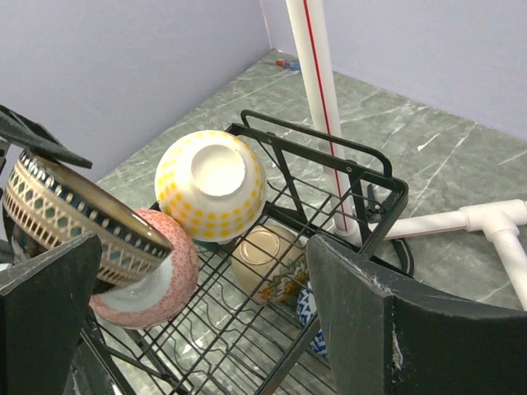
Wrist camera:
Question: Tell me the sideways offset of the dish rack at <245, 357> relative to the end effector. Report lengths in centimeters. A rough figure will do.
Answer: Estimate: 5 cm right.

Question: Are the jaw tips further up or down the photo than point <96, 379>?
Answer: In the photo, the jaw tips appear further up.

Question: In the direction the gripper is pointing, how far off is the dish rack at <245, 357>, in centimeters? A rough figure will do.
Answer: The dish rack at <245, 357> is 7 cm ahead.

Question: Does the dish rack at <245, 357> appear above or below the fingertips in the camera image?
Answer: The dish rack at <245, 357> appears below the fingertips in the camera image.

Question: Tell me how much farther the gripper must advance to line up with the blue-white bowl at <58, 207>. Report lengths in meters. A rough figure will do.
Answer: Roughly 0.03 m.

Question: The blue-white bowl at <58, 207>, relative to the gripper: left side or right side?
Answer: Left for the blue-white bowl at <58, 207>.

